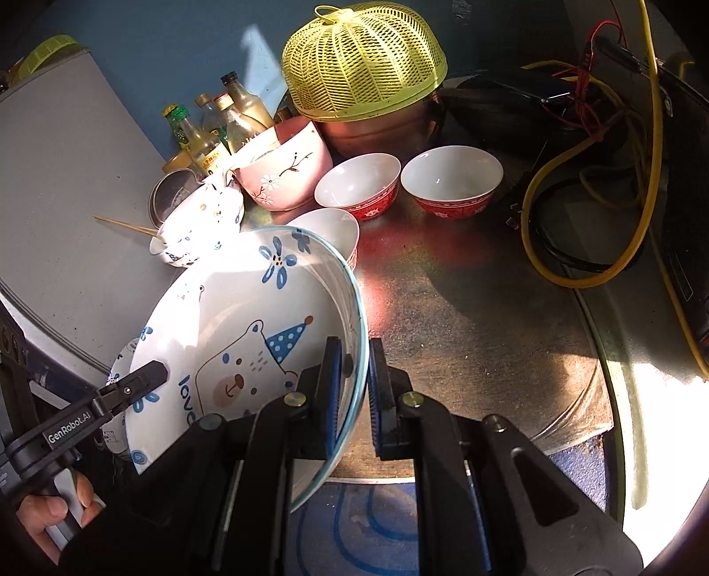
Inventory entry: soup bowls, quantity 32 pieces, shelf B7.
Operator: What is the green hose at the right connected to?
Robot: The hose is yellow, not green; its connection isn't clear
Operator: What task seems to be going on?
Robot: Handling or arranging dishes with grippers
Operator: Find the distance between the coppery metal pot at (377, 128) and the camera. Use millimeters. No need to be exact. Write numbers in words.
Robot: three hundred twenty-four millimetres
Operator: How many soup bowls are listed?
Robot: 32 pieces
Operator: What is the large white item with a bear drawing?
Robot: A bowl
